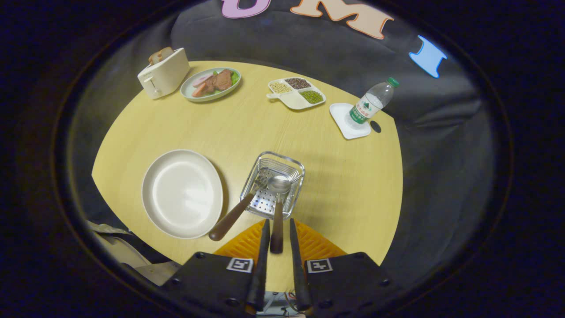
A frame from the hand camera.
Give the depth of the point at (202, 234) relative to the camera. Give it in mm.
214 millimeters
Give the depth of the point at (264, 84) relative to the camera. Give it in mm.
406 millimeters
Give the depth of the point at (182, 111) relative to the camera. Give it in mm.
327 millimeters
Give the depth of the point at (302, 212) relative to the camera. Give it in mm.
304 millimeters
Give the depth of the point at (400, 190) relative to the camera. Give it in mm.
367 millimeters
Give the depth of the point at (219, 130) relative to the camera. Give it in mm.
329 millimeters
